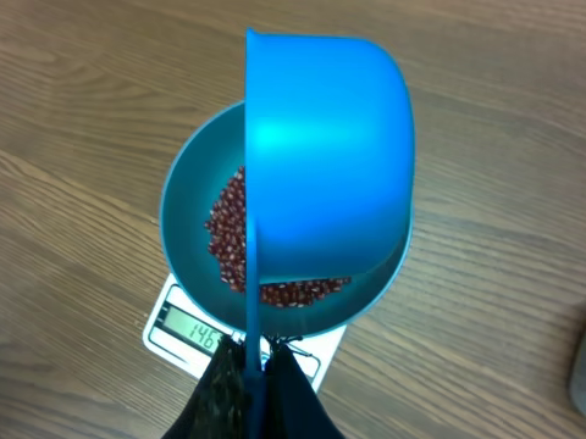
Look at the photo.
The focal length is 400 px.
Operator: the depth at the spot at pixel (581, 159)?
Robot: 35.8 centimeters
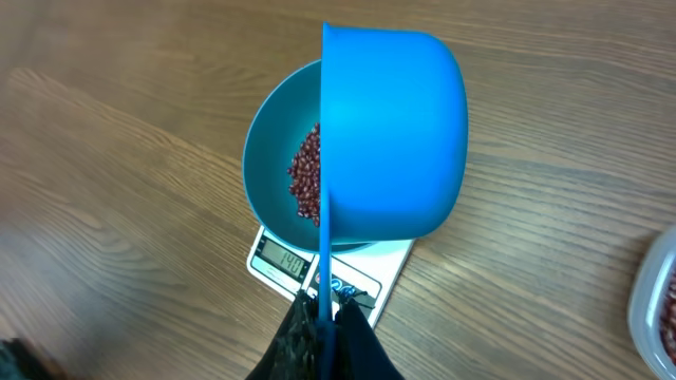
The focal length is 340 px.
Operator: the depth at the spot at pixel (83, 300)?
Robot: 47.3 centimeters
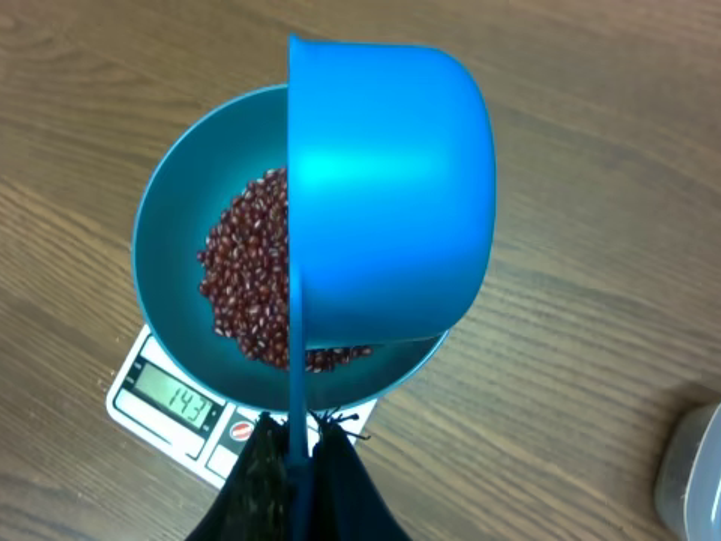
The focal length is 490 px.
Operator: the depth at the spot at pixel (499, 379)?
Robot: 32.4 centimeters
